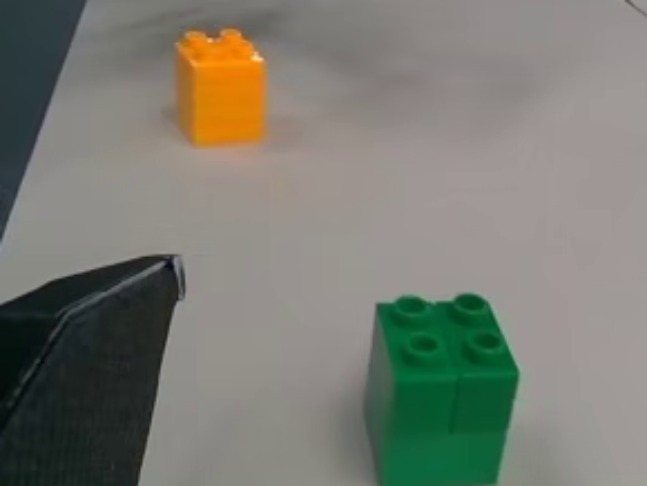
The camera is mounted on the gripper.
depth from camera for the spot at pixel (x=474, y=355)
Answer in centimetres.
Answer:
About 20.7 cm.
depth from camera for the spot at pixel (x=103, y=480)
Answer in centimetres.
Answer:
About 8.1 cm.
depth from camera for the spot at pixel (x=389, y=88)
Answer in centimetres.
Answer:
About 44.7 cm.
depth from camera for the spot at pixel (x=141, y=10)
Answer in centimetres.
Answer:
About 52.4 cm.
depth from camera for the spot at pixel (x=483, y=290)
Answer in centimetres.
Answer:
About 29.5 cm.
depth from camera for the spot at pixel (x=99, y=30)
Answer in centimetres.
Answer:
About 48.9 cm.
